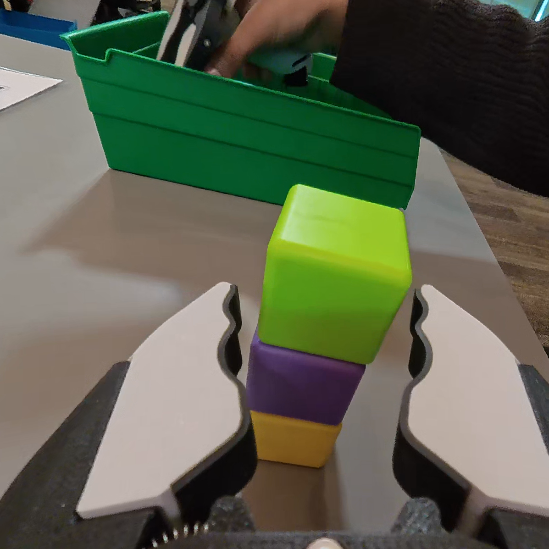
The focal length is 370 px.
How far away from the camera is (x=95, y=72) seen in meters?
0.33

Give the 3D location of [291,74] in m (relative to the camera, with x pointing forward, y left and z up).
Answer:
(0.395, -0.023, 0.196)

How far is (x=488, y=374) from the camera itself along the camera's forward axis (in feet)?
0.25

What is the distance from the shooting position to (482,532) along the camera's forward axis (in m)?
0.05

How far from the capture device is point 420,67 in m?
0.30

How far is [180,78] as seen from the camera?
31.6 cm

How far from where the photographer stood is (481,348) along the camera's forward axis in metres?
0.09

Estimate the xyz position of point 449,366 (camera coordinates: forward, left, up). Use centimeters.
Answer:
(8.1, -4.2, -2.2)

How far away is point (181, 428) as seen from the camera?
0.243ft

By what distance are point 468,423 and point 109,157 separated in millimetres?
386

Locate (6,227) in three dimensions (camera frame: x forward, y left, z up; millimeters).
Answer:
(301, 183, 29)

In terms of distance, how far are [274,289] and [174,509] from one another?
0.210ft

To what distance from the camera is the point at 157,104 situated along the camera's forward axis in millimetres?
335

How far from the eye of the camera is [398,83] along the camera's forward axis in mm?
313
